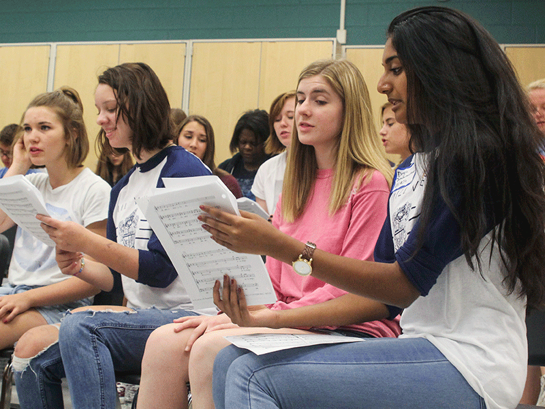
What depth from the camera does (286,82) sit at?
438 cm

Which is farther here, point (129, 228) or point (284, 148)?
point (284, 148)

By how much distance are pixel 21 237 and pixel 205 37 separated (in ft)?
11.9

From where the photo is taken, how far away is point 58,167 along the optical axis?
1996mm

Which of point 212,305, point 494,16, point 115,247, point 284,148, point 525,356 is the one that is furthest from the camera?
point 494,16

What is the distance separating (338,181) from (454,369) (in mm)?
623

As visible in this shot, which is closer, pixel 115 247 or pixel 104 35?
pixel 115 247

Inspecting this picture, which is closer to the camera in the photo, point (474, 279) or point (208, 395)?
point (474, 279)

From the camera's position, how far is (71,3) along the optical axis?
5.48 meters

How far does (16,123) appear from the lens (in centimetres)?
487

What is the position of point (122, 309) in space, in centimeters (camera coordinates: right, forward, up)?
(-43, 158, -30)

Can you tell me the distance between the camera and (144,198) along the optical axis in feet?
3.54

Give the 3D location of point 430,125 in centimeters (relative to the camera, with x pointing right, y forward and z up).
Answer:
(28, 99, 14)

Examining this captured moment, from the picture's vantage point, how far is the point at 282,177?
2.72 m

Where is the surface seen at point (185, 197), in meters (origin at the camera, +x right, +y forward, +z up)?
(-0.15, 0.97, 0.01)

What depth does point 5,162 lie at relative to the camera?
4.44m

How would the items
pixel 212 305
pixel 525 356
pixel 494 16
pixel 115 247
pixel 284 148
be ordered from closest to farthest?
pixel 525 356 → pixel 212 305 → pixel 115 247 → pixel 284 148 → pixel 494 16

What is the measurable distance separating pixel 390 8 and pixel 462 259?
4289mm

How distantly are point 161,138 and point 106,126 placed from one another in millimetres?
173

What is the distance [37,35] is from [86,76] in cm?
128

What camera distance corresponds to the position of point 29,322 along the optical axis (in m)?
1.71

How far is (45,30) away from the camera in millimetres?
5527

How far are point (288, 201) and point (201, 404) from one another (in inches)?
23.0
